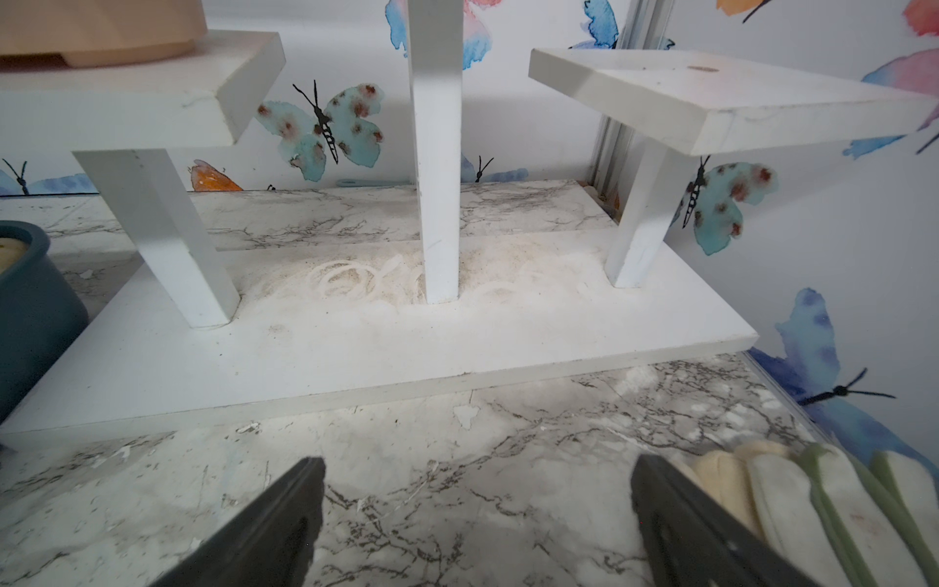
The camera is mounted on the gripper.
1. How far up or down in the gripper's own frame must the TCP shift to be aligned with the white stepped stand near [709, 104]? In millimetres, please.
91 up
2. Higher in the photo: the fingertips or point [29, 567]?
the fingertips
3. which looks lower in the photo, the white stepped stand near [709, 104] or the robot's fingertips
the robot's fingertips
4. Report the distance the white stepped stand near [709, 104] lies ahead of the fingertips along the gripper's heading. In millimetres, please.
78
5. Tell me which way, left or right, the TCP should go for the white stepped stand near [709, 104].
right
